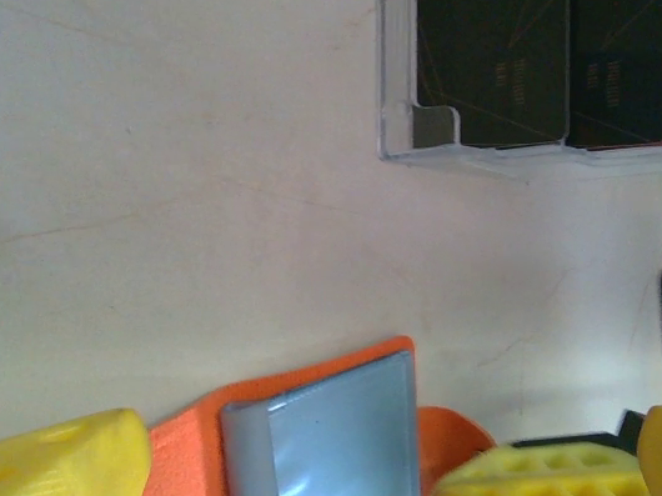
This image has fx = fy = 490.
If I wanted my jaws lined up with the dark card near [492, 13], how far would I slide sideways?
right 3.3 cm

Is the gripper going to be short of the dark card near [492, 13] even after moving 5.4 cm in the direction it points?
yep

